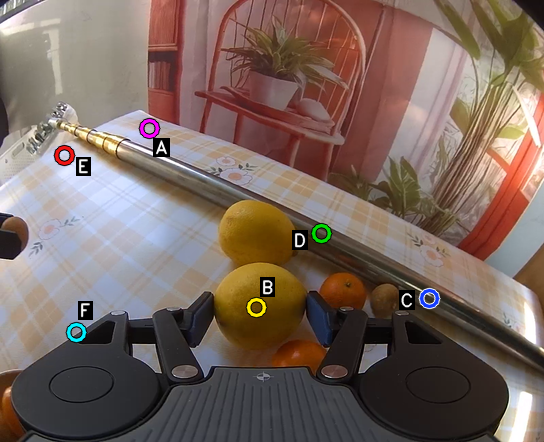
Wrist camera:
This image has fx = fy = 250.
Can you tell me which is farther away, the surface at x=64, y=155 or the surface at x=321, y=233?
The surface at x=64, y=155
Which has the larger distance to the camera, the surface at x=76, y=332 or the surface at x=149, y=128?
The surface at x=149, y=128
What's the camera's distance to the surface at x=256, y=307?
122 millimetres
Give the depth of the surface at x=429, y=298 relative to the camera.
194 millimetres
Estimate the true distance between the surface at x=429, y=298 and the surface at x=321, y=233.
123 millimetres
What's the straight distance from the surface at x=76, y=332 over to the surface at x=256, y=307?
145 millimetres
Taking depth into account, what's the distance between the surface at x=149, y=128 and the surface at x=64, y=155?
160 millimetres
